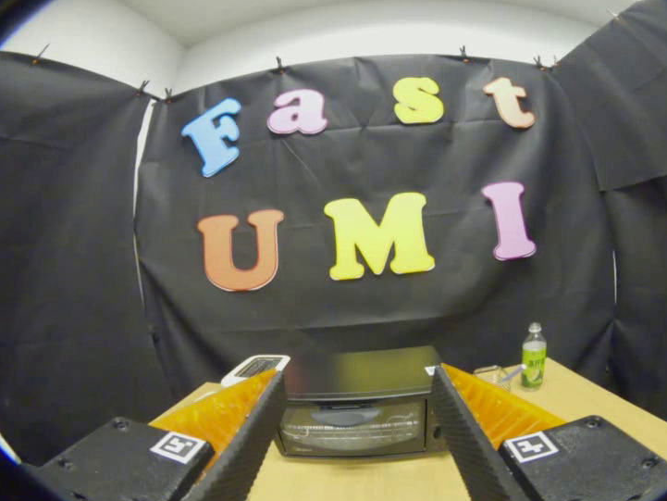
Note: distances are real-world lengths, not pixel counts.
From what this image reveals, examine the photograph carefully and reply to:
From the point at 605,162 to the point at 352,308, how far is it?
1335 mm

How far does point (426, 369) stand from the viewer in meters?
0.492

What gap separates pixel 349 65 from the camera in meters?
1.241

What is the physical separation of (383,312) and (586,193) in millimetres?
1064

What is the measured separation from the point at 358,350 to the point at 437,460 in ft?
1.890

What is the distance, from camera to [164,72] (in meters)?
1.354

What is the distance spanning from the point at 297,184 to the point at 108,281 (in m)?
0.862

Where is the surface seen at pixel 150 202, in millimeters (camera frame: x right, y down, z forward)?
(-796, -244, 1129)

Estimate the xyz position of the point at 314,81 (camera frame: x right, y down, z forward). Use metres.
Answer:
(-0.110, -0.934, 1.248)

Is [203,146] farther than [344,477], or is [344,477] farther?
[203,146]

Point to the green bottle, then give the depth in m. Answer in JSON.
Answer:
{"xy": [534, 354], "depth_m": 0.565}

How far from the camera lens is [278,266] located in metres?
1.062

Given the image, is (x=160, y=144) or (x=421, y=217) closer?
(x=421, y=217)

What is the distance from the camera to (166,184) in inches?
46.36

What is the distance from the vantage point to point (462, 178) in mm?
1067

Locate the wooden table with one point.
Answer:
(354, 500)

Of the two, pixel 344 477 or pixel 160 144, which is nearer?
pixel 344 477

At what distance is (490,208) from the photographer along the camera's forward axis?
1012mm

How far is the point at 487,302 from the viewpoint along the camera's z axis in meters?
0.947
